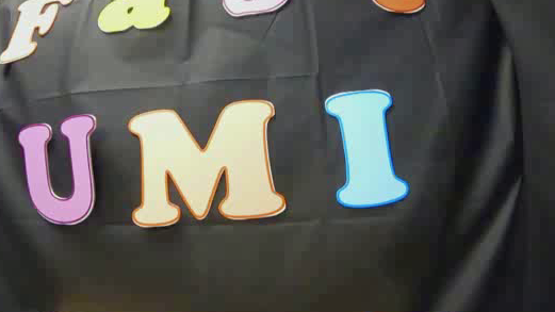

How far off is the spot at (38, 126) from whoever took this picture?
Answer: The depth is 86.5 cm.
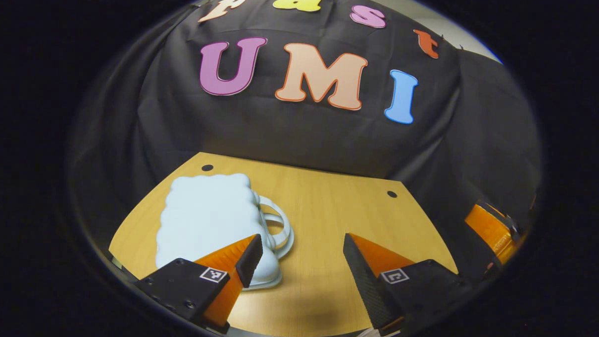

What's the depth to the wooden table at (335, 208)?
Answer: 51.3 cm or so.
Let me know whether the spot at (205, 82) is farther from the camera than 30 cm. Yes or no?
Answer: Yes
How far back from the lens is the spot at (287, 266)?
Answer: About 30.3 cm from the camera.
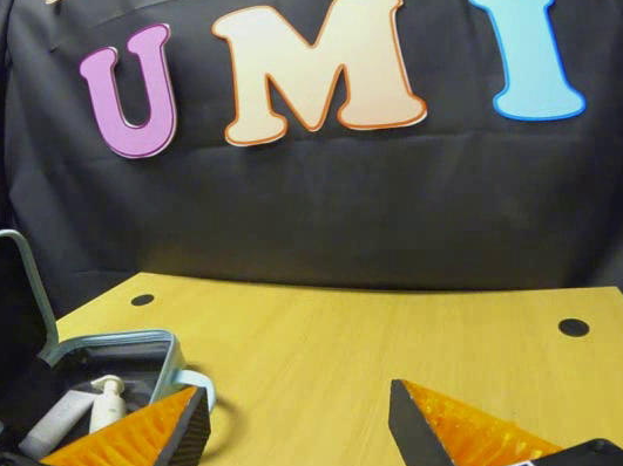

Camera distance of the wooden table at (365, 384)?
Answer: Its depth is about 48.5 cm.
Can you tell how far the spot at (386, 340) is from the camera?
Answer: Its depth is about 58.5 cm.
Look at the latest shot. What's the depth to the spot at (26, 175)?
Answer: About 89.1 cm from the camera.
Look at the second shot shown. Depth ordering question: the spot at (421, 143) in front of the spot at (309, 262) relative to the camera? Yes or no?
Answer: No
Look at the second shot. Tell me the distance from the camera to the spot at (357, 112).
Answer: It's about 56.6 cm away.
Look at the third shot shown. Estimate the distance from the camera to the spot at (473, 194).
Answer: Approximately 63.4 cm.
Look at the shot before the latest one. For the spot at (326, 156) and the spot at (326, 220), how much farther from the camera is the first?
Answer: The spot at (326, 156) is farther by 22.1 cm.
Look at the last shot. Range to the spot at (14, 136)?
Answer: It's about 85.8 cm away.
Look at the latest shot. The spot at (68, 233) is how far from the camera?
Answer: The camera is 95.6 cm from the spot at (68, 233).
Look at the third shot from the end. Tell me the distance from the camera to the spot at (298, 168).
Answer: The depth is 81.9 cm.
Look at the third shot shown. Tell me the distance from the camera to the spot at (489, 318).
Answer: It's roughly 59.0 cm from the lens.
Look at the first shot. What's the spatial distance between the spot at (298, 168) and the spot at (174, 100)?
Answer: Roughly 39.7 cm in a straight line.
